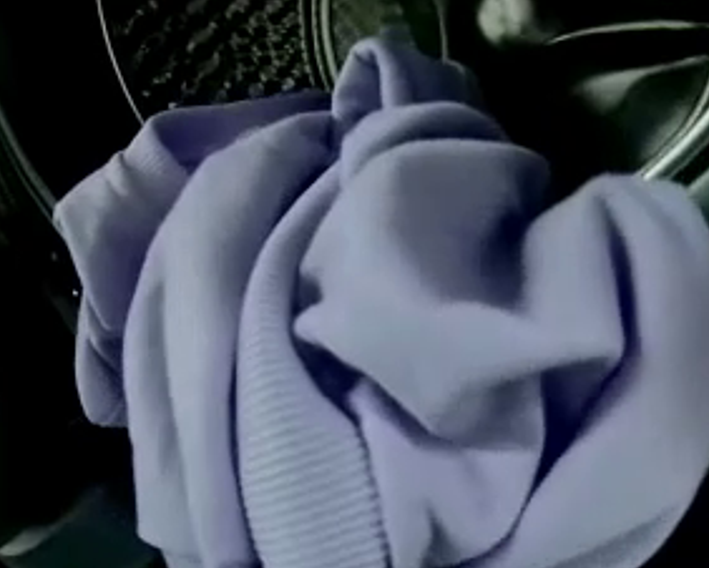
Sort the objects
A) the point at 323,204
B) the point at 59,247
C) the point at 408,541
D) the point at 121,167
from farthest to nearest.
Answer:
the point at 59,247, the point at 121,167, the point at 323,204, the point at 408,541

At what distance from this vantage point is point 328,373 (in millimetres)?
87

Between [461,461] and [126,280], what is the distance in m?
0.126

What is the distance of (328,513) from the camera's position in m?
0.072

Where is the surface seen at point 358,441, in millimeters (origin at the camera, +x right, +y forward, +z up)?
(1, 77, -34)

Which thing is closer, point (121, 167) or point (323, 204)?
point (323, 204)

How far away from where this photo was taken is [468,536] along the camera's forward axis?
0.067m

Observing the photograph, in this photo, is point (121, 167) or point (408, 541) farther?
point (121, 167)

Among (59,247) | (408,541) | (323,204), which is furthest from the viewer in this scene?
(59,247)

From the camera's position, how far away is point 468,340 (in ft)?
0.237

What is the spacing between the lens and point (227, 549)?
0.077 metres

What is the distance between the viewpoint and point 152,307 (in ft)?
0.371

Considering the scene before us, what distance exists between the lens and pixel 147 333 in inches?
4.38

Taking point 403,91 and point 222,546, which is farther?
point 403,91

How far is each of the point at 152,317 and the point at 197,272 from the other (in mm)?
25

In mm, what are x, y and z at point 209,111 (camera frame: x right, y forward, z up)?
(-58, 153, 72)

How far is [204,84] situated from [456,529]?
0.471 meters

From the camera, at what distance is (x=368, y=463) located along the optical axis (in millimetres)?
76

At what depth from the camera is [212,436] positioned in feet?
0.286

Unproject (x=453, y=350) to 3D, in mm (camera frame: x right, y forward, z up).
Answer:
(20, 73, -13)

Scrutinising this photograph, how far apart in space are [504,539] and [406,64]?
6.46 inches

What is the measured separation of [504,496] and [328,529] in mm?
40
